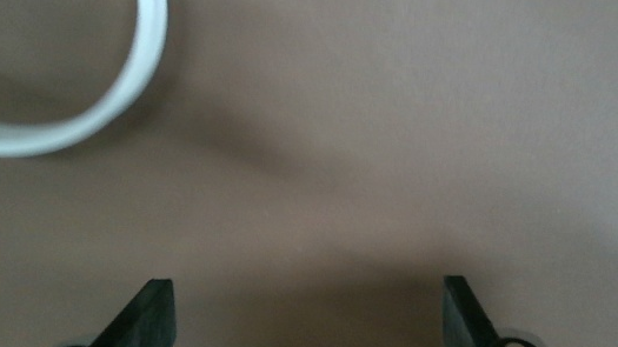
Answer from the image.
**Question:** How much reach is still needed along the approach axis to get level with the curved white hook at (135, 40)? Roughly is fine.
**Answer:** ~88 mm

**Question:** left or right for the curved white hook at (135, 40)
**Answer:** left

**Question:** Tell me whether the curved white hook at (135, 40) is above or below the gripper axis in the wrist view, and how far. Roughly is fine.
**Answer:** 95 mm up

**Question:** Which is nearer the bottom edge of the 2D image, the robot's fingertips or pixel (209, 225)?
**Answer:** the robot's fingertips

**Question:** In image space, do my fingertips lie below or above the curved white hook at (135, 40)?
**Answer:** below

